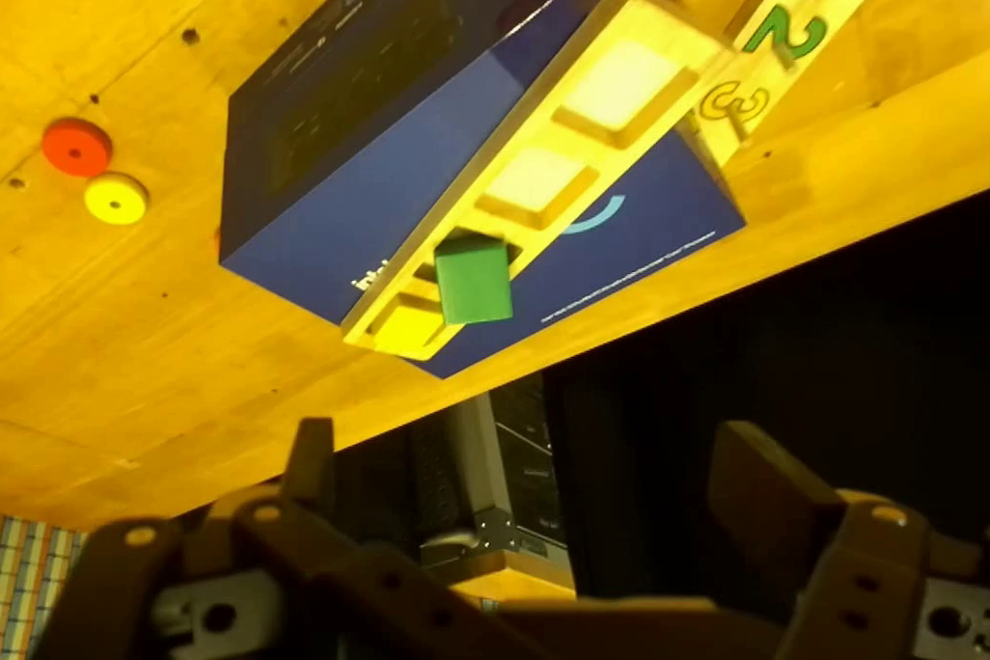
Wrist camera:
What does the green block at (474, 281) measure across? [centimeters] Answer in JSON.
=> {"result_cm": 3.2}
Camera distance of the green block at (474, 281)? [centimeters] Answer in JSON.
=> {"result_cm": 31.6}
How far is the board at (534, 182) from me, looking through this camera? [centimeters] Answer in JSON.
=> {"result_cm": 29.6}
